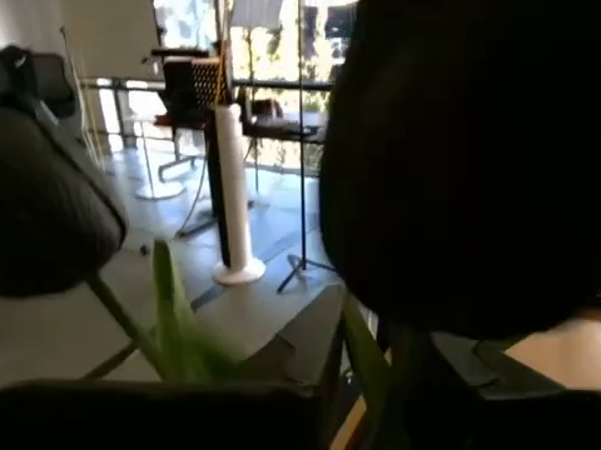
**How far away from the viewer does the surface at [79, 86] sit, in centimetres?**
The camera is 416.7 centimetres from the surface at [79, 86].

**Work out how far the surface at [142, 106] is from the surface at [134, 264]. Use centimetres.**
Somewhere around 213.5 centimetres.

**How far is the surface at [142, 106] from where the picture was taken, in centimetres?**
About 404.3 centimetres.

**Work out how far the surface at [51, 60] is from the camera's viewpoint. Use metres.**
3.958 metres or so.

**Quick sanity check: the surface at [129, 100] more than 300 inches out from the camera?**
no

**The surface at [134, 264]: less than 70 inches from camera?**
no

